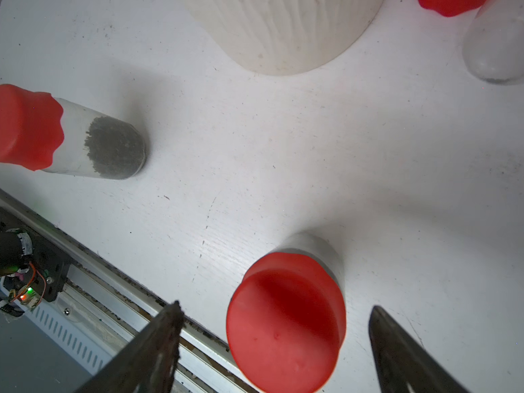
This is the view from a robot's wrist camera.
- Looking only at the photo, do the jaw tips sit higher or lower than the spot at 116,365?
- higher
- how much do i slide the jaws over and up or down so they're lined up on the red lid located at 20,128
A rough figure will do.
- left by 21 cm, then up by 5 cm
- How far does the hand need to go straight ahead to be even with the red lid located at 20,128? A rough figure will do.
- approx. 13 cm
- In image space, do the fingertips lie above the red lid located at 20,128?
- no
